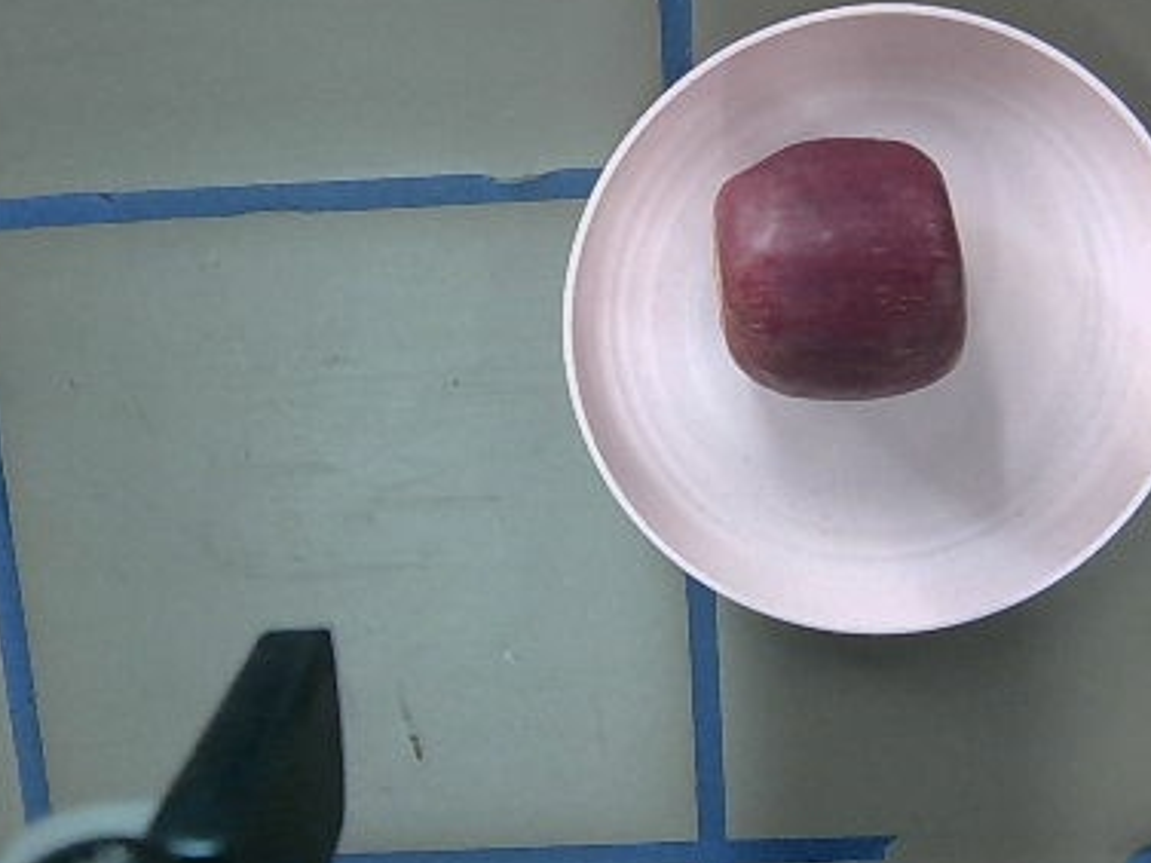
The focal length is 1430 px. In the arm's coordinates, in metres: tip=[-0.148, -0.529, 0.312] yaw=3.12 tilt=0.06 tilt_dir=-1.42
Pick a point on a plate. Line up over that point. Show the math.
Plate: pixel (932, 506)
Where the gripper would land: (732, 326)
Error right in the picture ≈ 0.065 m
Error up in the picture ≈ -0.071 m
Picture right, in the arm's axes = (cos(yaw), sin(yaw)) = (cos(3.12), sin(3.12)) = (-1.000, 0.022)
Picture up, in the arm's axes = (-sin(yaw), cos(yaw)) = (-0.022, -1.000)
Move = error right · picture right + error up · picture up = 0.065 · (-1.000, 0.022) + (-0.071) · (-0.022, -1.000) = (-0.063, 0.072) m
Goal = tip + move = (-0.148, -0.529) + (-0.063, 0.072) = (-0.211, -0.457) m
Distance to move = √((-0.063)² + 0.072²) = 0.096 m
Lined up before the move (within 0.02 m)? 0.096 ≥ 0.02, so no
